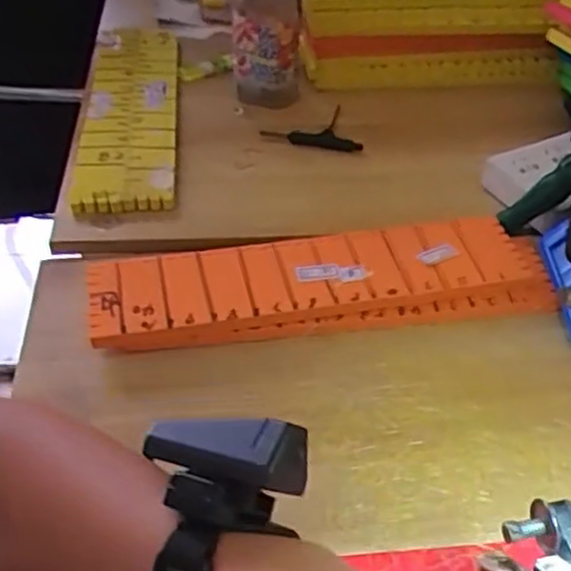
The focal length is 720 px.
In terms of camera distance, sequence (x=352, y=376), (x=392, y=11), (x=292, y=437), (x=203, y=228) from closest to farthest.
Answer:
(x=292, y=437)
(x=352, y=376)
(x=203, y=228)
(x=392, y=11)

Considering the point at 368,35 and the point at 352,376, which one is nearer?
the point at 352,376

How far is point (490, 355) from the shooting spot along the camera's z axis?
556mm

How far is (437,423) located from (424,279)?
4.93 inches

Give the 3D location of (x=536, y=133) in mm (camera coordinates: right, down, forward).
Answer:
(273, -166, 779)

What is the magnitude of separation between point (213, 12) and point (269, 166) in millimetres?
407

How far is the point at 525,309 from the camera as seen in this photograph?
58.0 centimetres

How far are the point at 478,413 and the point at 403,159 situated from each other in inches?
12.40

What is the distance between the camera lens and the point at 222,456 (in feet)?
0.998

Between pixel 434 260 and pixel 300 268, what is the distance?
11.1cm

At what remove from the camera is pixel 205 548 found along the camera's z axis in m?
0.291

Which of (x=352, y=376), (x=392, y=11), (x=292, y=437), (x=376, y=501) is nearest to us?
(x=292, y=437)

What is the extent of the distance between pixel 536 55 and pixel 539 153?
0.192 m

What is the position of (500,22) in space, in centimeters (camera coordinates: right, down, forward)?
(25.2, -30.8, 84.2)

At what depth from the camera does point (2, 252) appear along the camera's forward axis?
1870mm

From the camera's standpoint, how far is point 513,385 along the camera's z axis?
0.537m

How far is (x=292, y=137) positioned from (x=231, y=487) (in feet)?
1.772

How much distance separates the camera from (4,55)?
1147 millimetres

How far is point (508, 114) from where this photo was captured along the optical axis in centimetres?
83.2

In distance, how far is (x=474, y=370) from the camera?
54.5 cm

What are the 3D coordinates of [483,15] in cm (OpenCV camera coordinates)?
(23.1, -31.5, 84.0)

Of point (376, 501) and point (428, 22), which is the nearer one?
point (376, 501)

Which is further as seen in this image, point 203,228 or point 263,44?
point 263,44
